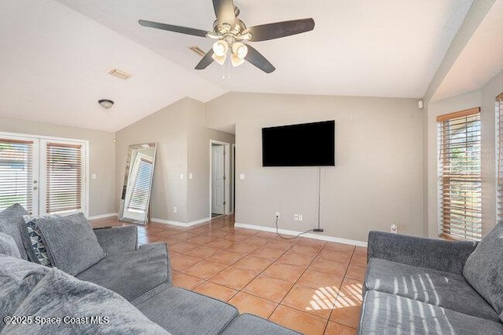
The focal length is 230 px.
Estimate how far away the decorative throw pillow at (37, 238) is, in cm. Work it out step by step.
Endpoints: (26, 214), (42, 264)
True span ≈ 37.7 cm
Span in the image = sqrt((42 - 26)^2 + (264 - 214)^2) = 52 px
Distance from the camera = focal length * true span / span in the image = 230 * 37.7 / 52 = 166.8 cm
